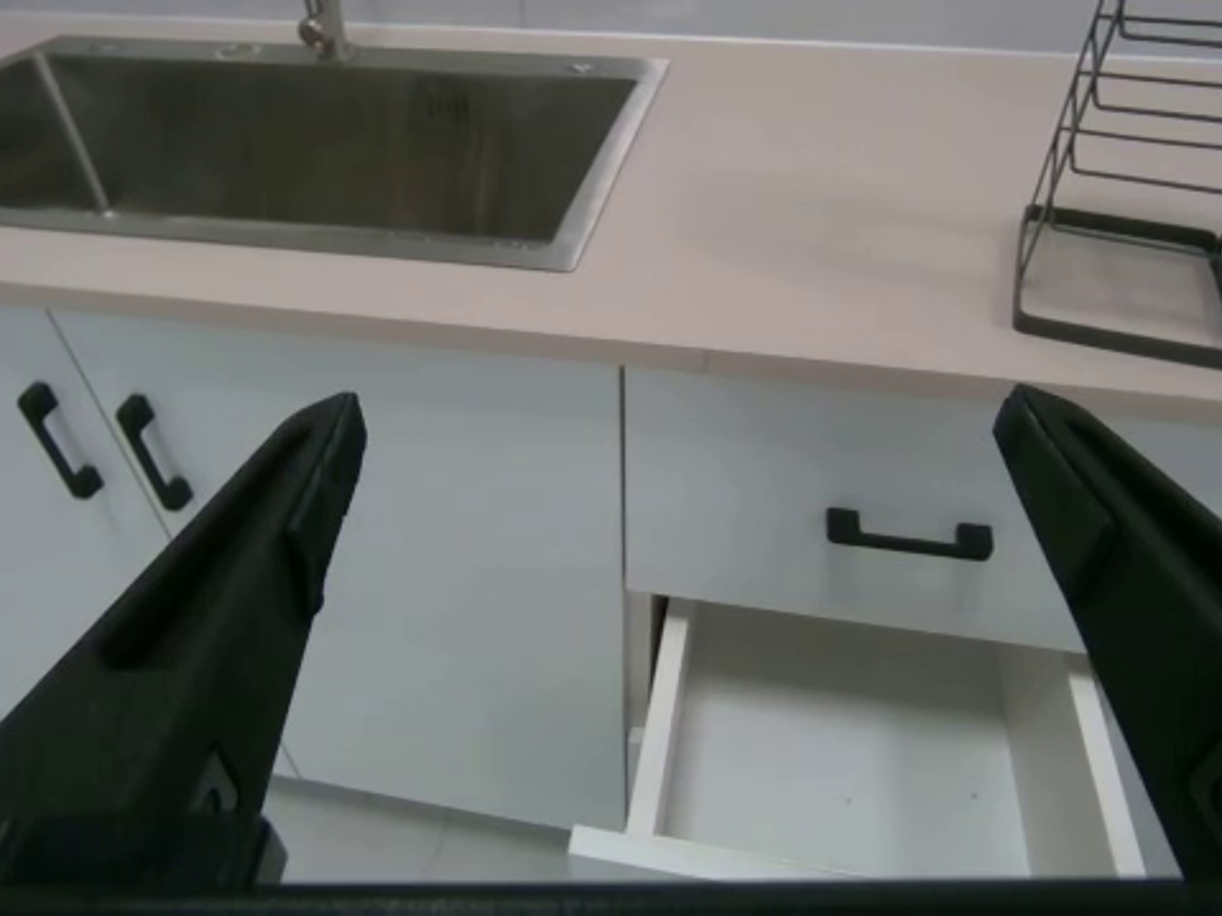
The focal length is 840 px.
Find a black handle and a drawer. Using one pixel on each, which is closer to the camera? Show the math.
Black handle: at (973, 537), depth ≈ 52.6 cm
Drawer: at (866, 751), depth ≈ 72.7 cm
Compare the depths: 52.6 < 72.7
Closer to the camera: black handle
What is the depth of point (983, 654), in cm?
78.6
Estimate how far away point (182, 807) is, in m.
0.074
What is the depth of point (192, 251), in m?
0.545
